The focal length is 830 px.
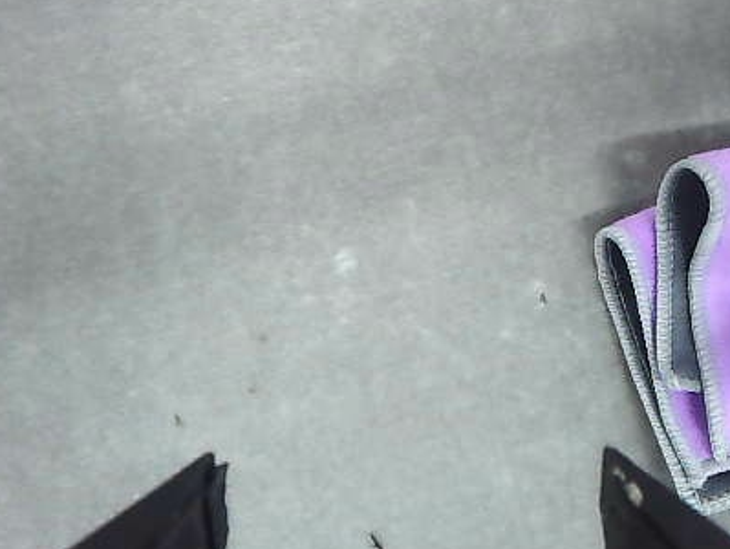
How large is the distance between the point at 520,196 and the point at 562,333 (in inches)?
2.30

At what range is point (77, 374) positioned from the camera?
0.316 meters

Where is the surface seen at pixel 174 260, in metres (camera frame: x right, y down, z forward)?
(-0.073, -0.005, 0.324)

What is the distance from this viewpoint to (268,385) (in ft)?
1.051

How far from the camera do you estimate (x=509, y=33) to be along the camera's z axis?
344 mm

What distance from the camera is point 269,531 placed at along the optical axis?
31.4 centimetres

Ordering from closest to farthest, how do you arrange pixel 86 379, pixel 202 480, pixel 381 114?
pixel 202 480 → pixel 86 379 → pixel 381 114

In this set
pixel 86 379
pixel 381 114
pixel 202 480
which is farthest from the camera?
pixel 381 114

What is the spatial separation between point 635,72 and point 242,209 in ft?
0.569

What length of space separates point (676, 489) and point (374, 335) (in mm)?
135

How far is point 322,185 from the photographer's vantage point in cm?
33.1

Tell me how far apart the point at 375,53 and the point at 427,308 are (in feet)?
0.347

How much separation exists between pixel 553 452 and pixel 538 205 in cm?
10.0

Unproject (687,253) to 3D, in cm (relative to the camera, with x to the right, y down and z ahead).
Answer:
(12.2, -0.8, 31.0)

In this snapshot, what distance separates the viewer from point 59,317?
318mm

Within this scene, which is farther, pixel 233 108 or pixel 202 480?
pixel 233 108

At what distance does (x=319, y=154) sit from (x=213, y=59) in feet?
0.184

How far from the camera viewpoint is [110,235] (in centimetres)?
32.3

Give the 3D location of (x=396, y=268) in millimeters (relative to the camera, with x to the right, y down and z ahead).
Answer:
(12, -3, 329)

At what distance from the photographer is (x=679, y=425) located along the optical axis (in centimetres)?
31.4

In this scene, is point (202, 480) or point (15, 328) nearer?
point (202, 480)

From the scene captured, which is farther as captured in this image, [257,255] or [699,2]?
[699,2]

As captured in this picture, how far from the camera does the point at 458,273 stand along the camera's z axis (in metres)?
0.331
